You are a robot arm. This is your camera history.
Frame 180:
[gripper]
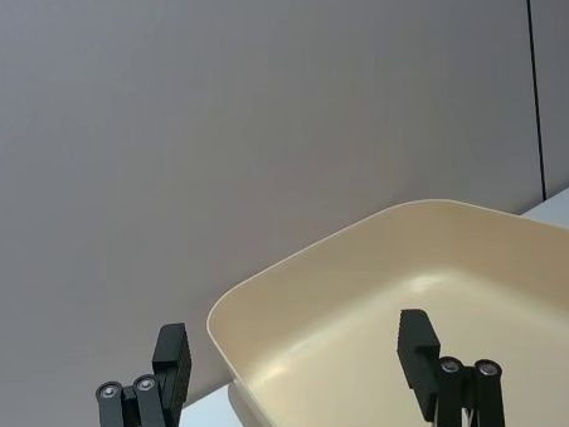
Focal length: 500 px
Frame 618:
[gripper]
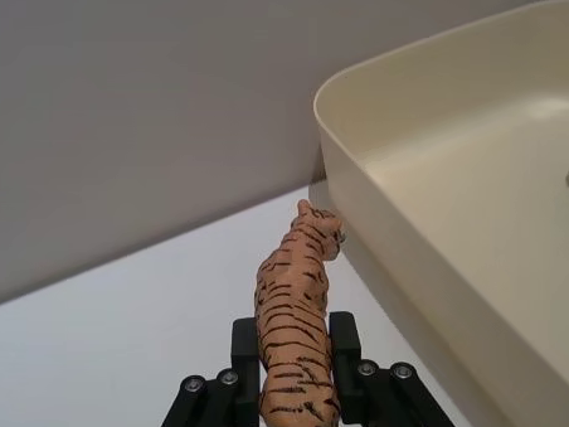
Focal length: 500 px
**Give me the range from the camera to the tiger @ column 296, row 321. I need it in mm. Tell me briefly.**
Roughly 161 millimeters.

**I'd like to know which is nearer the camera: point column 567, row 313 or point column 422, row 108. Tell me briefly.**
Looks like point column 567, row 313.

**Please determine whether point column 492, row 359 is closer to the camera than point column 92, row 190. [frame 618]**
Yes.

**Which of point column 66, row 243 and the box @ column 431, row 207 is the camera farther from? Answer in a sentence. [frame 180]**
The box @ column 431, row 207 is the farther one.

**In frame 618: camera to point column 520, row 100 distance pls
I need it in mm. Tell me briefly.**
Somewhere near 404 millimeters.

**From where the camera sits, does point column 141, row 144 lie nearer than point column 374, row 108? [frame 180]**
Yes.

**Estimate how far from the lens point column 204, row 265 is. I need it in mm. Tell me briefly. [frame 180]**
Looks like 395 millimeters.

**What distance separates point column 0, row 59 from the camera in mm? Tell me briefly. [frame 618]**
About 245 millimeters from the camera.

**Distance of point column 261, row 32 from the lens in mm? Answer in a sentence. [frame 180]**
It's about 372 millimeters away.

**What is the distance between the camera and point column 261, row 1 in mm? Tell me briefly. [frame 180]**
Approximately 366 millimeters.

